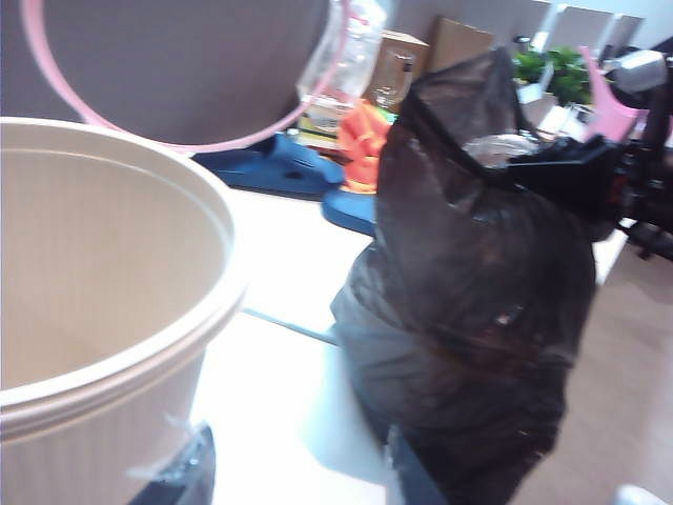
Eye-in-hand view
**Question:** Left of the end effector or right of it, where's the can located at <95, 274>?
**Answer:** I'm going with left.

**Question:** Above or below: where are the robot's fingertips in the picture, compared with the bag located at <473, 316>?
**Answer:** The robot's fingertips appear below the bag located at <473, 316> in the picture.

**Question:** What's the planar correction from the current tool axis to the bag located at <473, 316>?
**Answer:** Go 9.9 centimetres right and 12.4 centimetres down.

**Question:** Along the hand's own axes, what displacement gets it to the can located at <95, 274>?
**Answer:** You'd move 19.4 centimetres left, 12.1 centimetres down and 26.2 centimetres forward.

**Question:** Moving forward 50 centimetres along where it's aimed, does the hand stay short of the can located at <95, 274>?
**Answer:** no

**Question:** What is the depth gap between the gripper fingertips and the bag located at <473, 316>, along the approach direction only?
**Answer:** 21.2 centimetres more.

